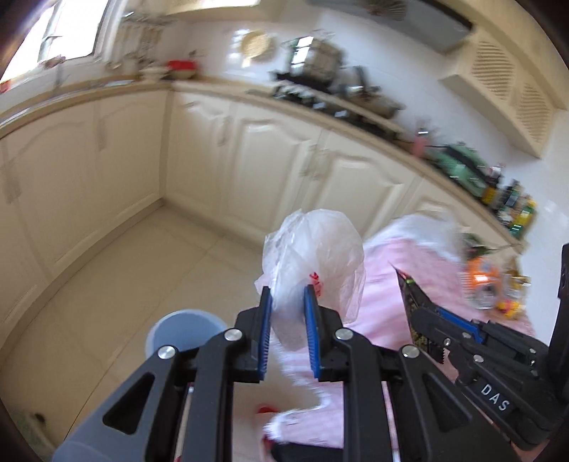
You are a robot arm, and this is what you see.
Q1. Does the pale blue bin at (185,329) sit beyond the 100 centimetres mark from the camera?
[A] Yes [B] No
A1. B

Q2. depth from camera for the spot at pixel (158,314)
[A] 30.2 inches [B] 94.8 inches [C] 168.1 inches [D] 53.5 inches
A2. A

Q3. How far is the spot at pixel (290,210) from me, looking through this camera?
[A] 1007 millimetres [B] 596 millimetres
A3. A

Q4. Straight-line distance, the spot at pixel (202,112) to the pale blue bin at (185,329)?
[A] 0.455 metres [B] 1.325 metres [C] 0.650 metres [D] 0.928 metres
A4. D

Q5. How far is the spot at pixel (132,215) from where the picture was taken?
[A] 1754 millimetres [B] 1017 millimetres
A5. B

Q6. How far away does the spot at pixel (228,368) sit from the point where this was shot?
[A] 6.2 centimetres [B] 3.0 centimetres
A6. A

